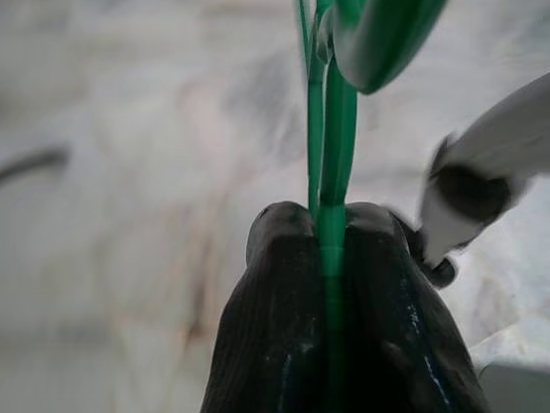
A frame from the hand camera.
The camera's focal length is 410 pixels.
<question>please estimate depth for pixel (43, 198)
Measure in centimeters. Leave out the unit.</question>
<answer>81.9</answer>
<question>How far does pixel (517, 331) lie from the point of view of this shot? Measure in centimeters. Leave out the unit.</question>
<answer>73.7</answer>
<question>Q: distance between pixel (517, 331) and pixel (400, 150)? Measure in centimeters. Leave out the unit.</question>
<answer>40.9</answer>
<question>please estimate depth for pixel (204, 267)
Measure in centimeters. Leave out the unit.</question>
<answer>77.5</answer>
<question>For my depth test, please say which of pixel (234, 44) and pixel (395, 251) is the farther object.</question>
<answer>pixel (234, 44)</answer>
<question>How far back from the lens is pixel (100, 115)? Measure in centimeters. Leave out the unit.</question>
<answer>83.9</answer>
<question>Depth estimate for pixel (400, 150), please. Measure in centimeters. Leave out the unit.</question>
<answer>83.5</answer>
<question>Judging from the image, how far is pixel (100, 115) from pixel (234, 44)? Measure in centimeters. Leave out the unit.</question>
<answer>32.1</answer>
